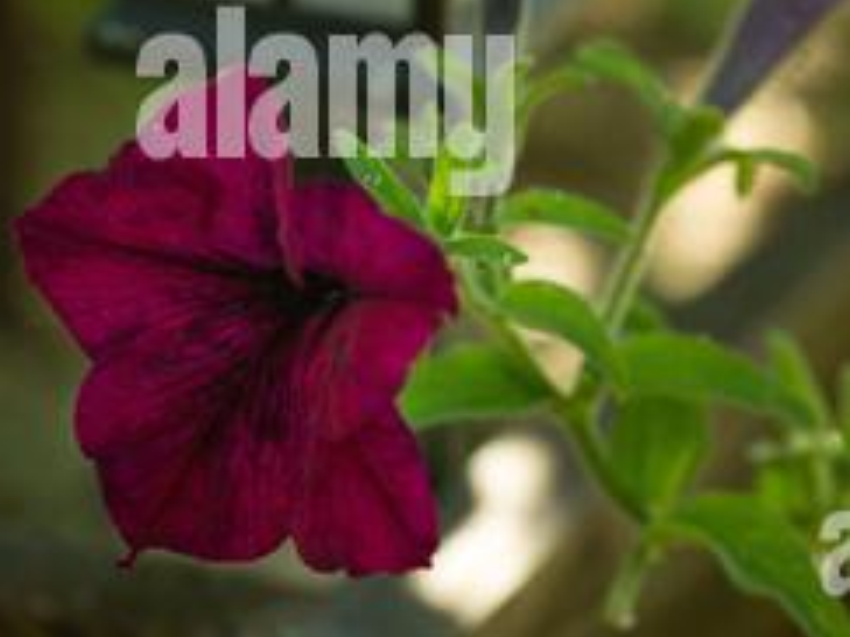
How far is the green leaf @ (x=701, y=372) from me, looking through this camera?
754 mm
